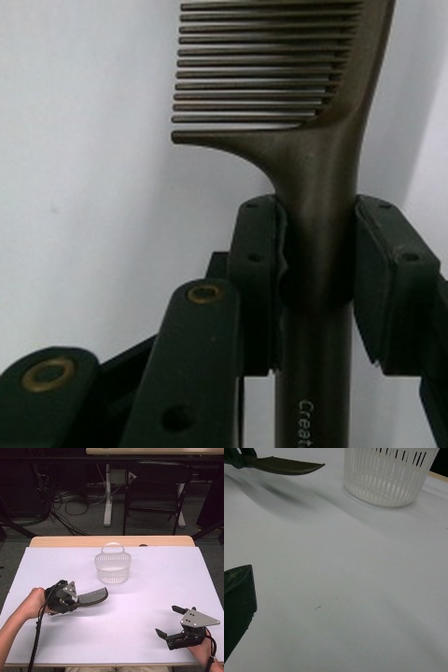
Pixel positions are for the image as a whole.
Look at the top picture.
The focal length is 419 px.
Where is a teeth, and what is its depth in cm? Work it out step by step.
Position in the image: (264, 66)
Edges: (177, 64), (343, 64)
Size in the image = 343 - 177 = 166 px
Real size ~ 4.0 cm
Depth = focal length * real size / size in the image = 419 * 4.0 / 166 = 10.1 cm
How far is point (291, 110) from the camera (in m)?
0.10
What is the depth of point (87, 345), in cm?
14.3
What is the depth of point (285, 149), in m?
0.10
